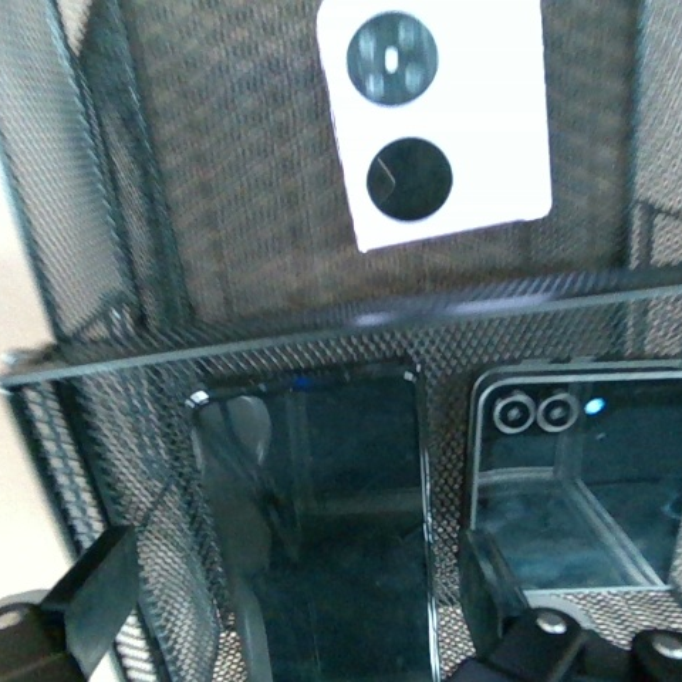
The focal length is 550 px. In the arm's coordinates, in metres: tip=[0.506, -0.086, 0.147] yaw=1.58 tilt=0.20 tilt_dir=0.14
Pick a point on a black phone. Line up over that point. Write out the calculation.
Black phone: at (313, 458)
Going straight down, the gripper lands at: (305, 495)
Gap right in the image ≈ 0.003 m
Gap up in the image ≈ 0.015 m
Image right, in the arm's axes = (cos(yaw), sin(yaw)) = (cos(1.58), sin(1.58)) = (-0.009, 1.000)
Image up, in the arm's axes = (-sin(yaw), cos(yaw)) = (-1.000, -0.009)
Move = gap right · image right + gap up · image up = 0.003 · (-0.009, 1.000) + 0.015 · (-1.000, -0.009) = (-0.015, 0.003) m
Goal = tip + move = (0.506, -0.086) + (-0.015, 0.003) = (0.491, -0.083) m
Length of the move = √((-0.015)² + 0.003²) = 0.015 m
Lined up already (within 0.02 m)? 0.015 < 0.02, so yes
